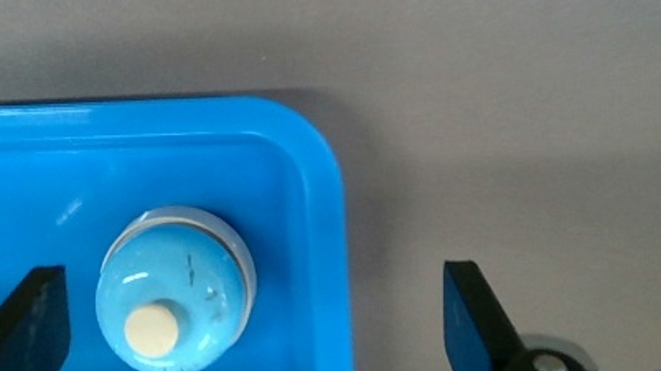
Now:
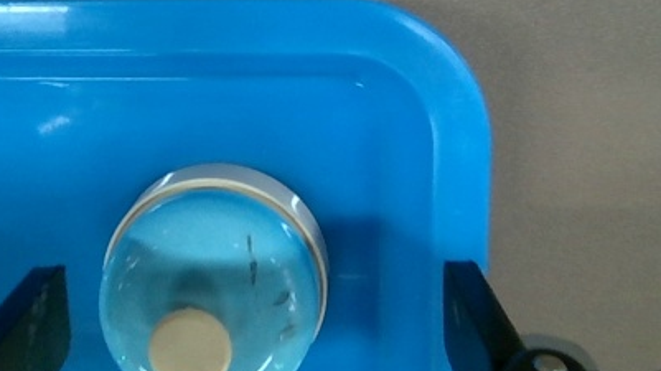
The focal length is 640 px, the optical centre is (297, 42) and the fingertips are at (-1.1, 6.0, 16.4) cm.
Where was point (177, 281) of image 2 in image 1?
[143, 286]
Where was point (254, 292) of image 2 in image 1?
[192, 291]
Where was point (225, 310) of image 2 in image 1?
[173, 304]
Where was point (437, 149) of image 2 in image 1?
[308, 194]
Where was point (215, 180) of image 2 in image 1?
[170, 218]
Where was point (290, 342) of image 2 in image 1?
[221, 324]
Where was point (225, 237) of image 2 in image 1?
[174, 255]
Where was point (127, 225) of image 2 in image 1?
[114, 250]
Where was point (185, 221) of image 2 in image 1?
[150, 246]
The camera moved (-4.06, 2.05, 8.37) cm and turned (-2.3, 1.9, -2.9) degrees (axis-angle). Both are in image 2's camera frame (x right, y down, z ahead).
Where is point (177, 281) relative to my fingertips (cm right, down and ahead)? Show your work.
In image 1: (143, 286)
Lens distortion: small
Corrected for the turn = (143, 286) rotated by (2.3, -1.9, 2.9) degrees = (111, 250)
Shift in x = 111 - 177 = -66 px
Pixels from centre = 111 - 297 = -186 px
Depth = (focal length × move right - pixels from centre × move ahead) / shift = (640 × (-4.06) - (-186) × 8.37) / (-66) = (-2598.4 - (-1556.82)) / (-66) = -1041.58 / (-66) = 15.8 cm
Right of the camera = (x - centre x) × depth / focal length = (177 - 297) × 15.8 / 640 = -3.0 cm
Down from the camera = (y - centre y) × depth / focal length = (281 - 42) × 15.8 / 640 = 5.9 cm
From the fingertips = (right, down, depth) - fingertips = (-3.0, 5.9, 15.8) - (-1.1, 6.0, 16.4) = (-1.9, -0.1, -0.6) cm
Is that point where the fingertips would close? yes
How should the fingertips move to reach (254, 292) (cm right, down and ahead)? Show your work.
In image 1: (192, 291)
Lens distortion: small
Corrected for the turn = (192, 291) rotated by (2.3, -1.9, 2.9) degrees = (160, 257)
Shift in x = 160 - 254 = -94 px
Pixels from centre = 160 - 297 = -137 px
Depth = (focal length × move right - pixels from centre × move ahead) / shift = (640 × (-4.06) - (-137) × 8.37) / (-94) = (-2598.4 - (-1146.69)) / (-94) = -1451.71 / (-94) = 15.4 cm
Right of the camera = (x - centre x) × depth / focal length = (254 - 297) × 15.4 / 640 = -1.0 cm
Down from the camera = (y - centre y) × depth / focal length = (292 - 42) × 15.4 / 640 = 6.0 cm
From the fingertips = (right, down, depth) - fingertips = (-1.0, 6.0, 15.4) - (-1.1, 6.0, 16.4) = (0.1, 0.0, -1.0) cm
Is that point where the fingertips would close? yes
